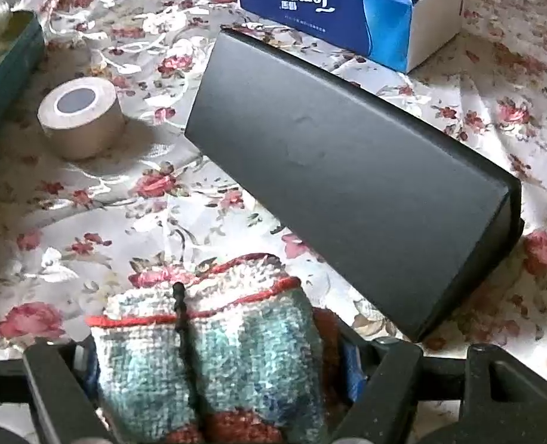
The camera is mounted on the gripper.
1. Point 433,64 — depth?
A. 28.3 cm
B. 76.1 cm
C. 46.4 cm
A
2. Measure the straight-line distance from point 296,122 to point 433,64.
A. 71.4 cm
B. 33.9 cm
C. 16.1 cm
C
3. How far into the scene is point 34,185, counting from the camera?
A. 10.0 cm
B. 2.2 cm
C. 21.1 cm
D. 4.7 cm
C
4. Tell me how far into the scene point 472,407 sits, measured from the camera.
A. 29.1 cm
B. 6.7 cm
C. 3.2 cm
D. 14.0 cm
B
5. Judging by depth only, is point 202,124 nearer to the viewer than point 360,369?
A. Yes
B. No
B
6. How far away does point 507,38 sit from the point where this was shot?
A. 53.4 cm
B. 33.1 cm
B
